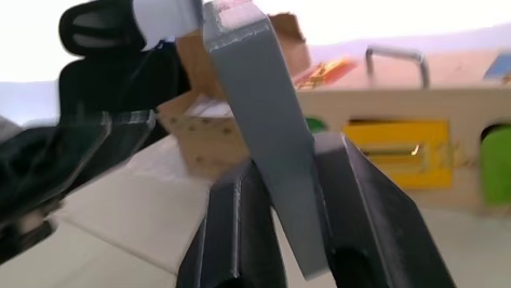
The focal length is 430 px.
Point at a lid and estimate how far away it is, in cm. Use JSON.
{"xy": [267, 128], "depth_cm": 9.5}
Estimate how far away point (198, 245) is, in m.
0.076
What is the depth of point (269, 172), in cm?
9.9
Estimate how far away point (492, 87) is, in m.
0.357
